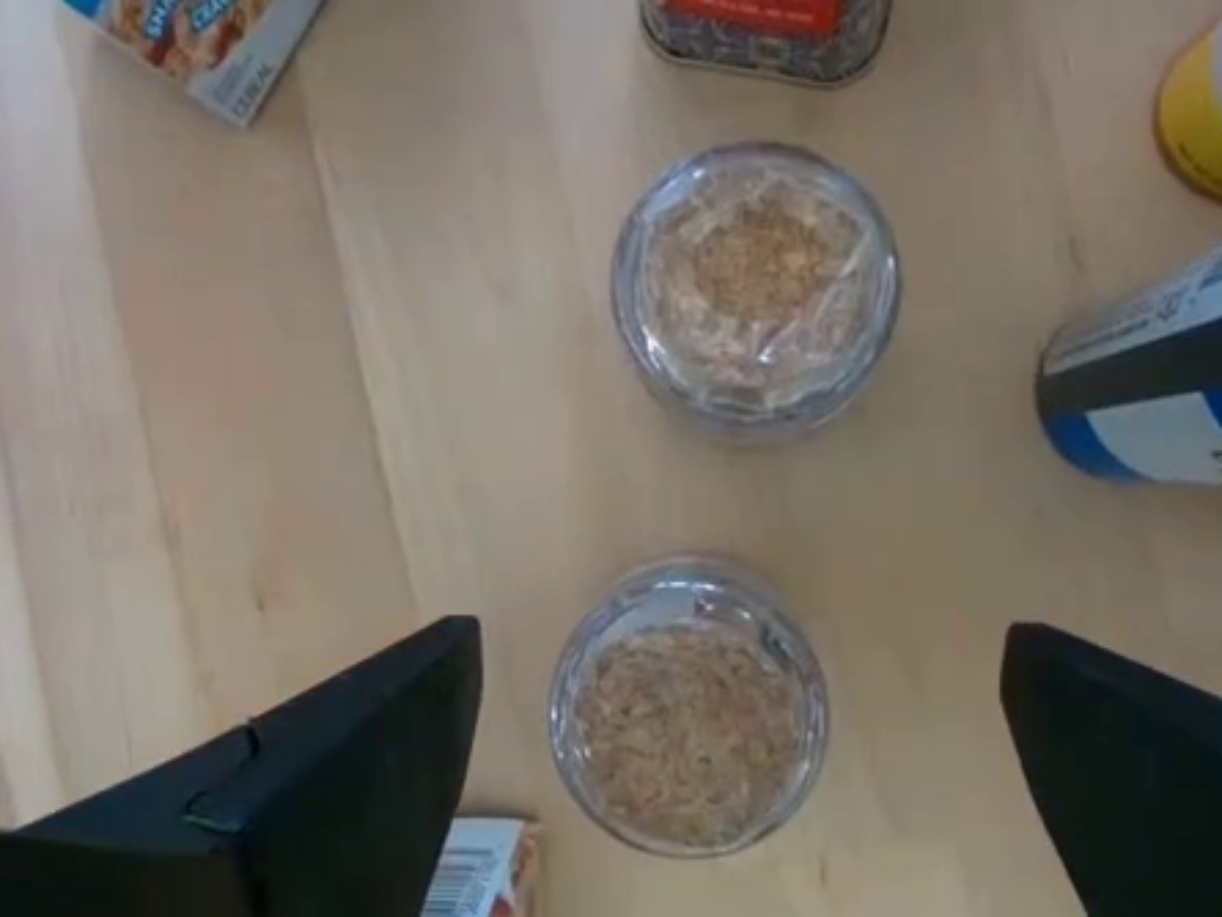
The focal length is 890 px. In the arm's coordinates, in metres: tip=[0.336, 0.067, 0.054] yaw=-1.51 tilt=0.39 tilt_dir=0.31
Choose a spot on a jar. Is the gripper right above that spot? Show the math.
Jar: pixel (687, 690)
Where the gripper would land: (739, 653)
Offset right in the image ≈ -0.006 m
Offset up in the image ≈ -0.005 m
Image right, in the arm's axes = (cos(yaw), sin(yaw)) = (cos(-1.51), sin(-1.51)) = (0.061, -0.998)
Image up, in the arm's axes = (-sin(yaw), cos(yaw)) = (0.998, 0.061)
Move = offset right · image right + offset up · image up = -0.006 · (0.061, -0.998) + (-0.005) · (0.998, 0.061) = (-0.005, 0.006) m
Target = tip + move = (0.336, 0.067) + (-0.005, 0.006) = (0.331, 0.073) m
Distance to move = √((-0.005)² + 0.006²) = 0.008 m
Lined up (within 0.02 m)? 0.008 < 0.02, so yes
